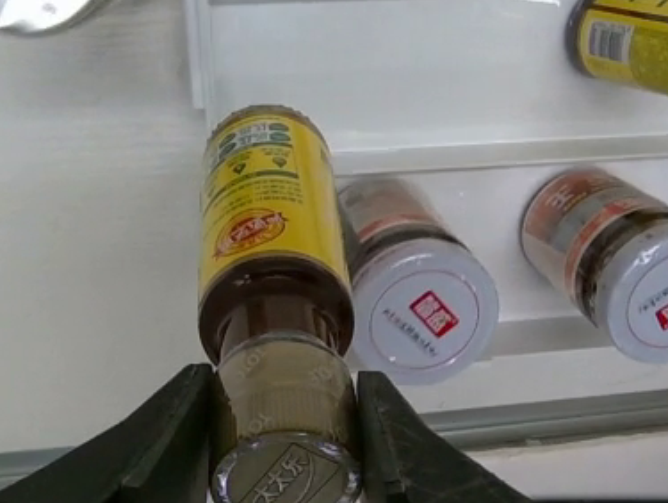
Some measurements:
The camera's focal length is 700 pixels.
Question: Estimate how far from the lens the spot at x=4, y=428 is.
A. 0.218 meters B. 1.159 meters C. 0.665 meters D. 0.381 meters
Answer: D

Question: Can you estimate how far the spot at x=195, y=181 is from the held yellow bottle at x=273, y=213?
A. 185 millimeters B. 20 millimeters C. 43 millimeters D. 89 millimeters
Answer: A

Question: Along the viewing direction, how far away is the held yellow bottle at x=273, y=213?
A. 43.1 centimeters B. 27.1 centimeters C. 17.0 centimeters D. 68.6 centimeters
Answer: C

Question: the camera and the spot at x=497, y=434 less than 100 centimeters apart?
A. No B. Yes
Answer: B

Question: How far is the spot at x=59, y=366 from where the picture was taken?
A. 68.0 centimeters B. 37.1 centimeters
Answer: B

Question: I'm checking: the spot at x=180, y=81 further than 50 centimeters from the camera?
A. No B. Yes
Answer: A

